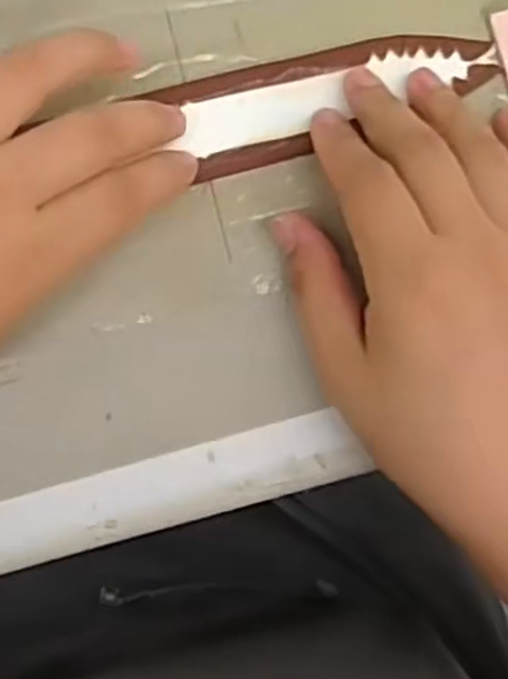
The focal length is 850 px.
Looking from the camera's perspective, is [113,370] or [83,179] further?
[113,370]

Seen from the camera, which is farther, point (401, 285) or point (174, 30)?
point (174, 30)

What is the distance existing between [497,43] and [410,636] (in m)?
0.21

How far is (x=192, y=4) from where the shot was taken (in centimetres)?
30.2

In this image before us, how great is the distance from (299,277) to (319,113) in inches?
2.41

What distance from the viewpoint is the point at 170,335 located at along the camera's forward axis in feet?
0.99

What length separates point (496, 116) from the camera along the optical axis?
0.31 metres

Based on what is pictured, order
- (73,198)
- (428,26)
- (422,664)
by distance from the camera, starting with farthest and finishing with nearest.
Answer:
1. (428,26)
2. (422,664)
3. (73,198)

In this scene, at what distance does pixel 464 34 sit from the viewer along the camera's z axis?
31.1cm

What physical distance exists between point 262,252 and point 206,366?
4.5 cm

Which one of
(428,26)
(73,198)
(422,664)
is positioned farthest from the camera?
(428,26)

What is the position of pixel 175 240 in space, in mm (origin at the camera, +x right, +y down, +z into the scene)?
(-28, -35, 300)

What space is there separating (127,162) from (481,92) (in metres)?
0.14

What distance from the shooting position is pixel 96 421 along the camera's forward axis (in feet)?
0.98

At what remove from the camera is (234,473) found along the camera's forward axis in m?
0.30

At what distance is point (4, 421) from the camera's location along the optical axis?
297 millimetres

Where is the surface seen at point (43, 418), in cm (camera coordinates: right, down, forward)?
(-7.4, 2.8, 29.7)

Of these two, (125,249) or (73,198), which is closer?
(73,198)

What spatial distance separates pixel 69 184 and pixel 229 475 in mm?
119

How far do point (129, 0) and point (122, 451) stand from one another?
0.530 feet

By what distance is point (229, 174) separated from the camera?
0.986ft

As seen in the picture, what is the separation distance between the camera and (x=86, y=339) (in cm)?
29.5

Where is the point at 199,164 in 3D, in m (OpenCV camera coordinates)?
(-0.019, -0.062, 0.297)
